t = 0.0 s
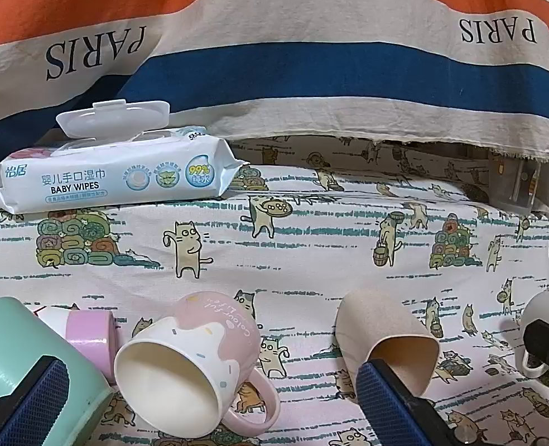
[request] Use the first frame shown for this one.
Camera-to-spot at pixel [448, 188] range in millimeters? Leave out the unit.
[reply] 478
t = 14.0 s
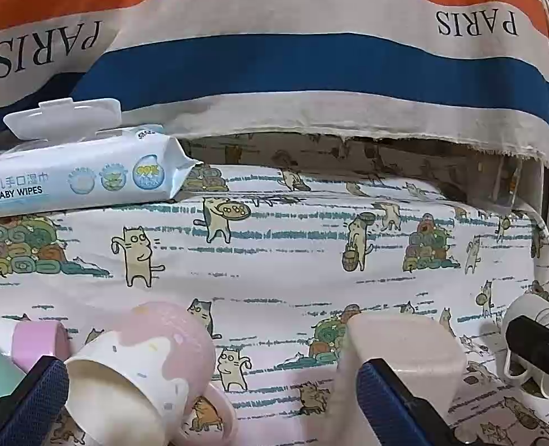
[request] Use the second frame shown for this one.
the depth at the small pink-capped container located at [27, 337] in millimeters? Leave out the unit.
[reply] 195
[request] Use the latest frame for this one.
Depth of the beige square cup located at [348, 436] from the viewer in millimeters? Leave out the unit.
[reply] 155
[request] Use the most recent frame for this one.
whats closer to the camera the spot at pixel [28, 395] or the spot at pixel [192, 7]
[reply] spot at pixel [28, 395]
